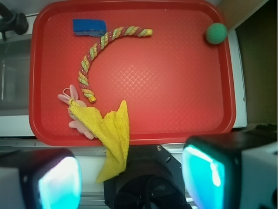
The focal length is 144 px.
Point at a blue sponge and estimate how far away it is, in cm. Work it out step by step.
Position in the image: (89, 27)
Endpoints: (73, 28), (106, 28)
Apparent size = 106 - 73 = 33 px
Physical size ~ 6.7 cm
Distance = focal length * physical size / apparent size = 144 * 6.7 / 33 = 29.2 cm
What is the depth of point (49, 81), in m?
0.287
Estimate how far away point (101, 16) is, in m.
0.296
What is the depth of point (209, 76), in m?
0.292
